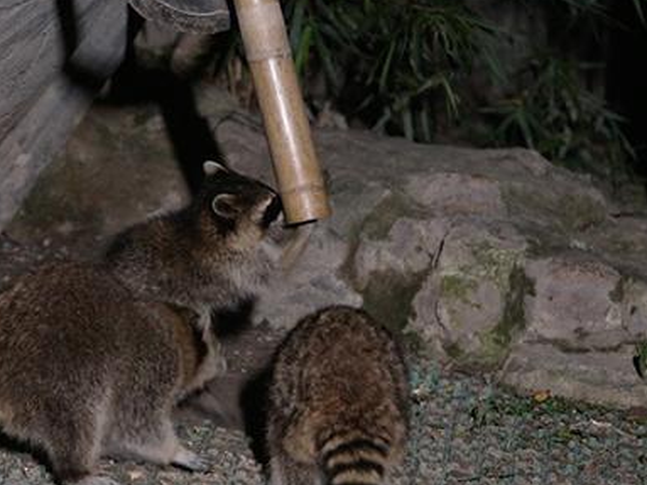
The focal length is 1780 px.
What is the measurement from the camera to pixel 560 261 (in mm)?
7047

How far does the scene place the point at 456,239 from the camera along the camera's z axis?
23.4 ft

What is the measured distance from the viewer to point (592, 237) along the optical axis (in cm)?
757

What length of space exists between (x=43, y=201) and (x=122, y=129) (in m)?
0.49

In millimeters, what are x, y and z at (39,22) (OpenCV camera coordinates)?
(-1064, -824, 6639)

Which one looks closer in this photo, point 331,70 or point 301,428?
point 301,428

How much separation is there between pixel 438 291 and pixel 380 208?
1.74ft

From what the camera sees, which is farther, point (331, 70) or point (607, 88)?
point (607, 88)

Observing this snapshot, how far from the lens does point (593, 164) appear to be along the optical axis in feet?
32.2

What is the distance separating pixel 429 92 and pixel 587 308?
107 inches

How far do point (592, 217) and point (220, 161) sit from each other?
65.0 inches

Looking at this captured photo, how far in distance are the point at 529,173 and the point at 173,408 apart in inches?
92.8

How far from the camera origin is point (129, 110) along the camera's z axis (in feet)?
26.8

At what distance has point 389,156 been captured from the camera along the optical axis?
7.94 m

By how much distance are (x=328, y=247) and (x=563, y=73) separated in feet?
8.32

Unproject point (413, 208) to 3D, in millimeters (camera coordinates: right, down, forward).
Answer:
(373, -141, 7408)

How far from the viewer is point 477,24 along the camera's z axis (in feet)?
27.9

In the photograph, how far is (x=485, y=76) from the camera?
1019 cm

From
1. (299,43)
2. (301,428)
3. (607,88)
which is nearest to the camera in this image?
(301,428)

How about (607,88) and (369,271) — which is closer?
(369,271)

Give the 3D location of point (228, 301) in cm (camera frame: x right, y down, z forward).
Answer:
(-36, 22, 670)

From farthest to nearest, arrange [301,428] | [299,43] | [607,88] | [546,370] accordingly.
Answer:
[607,88] → [299,43] → [546,370] → [301,428]

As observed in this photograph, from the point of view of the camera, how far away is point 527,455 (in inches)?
247
